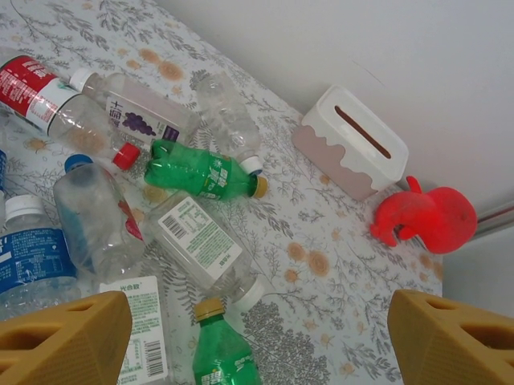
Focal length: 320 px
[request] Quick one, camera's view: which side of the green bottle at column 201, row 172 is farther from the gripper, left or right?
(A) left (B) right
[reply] A
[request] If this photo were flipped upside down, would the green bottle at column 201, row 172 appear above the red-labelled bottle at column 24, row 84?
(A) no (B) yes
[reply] B
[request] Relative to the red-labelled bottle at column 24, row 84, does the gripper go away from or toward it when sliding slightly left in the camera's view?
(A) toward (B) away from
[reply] A
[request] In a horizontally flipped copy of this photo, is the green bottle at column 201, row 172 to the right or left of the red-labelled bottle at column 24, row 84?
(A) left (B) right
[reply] A
